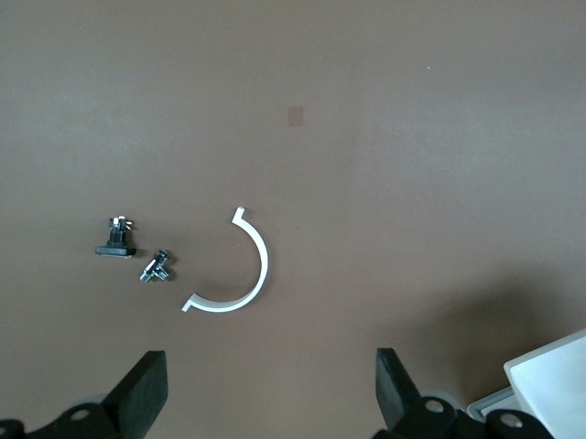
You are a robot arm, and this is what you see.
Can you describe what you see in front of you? I'm looking at a plain brownish-grey surface with a white curved piece and two small dark fittings with shiny parts lying on it. My two black gripper fingers show at the bottom edge, and part of a white object is in the lower right corner. A blurry dark shadow falls near that object.
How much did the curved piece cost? I can't tell from the photo.
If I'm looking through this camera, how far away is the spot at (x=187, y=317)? 60.0 cm.
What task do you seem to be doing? Possibly picking up or sorting small parts.
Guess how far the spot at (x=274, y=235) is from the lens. 57.8 cm.
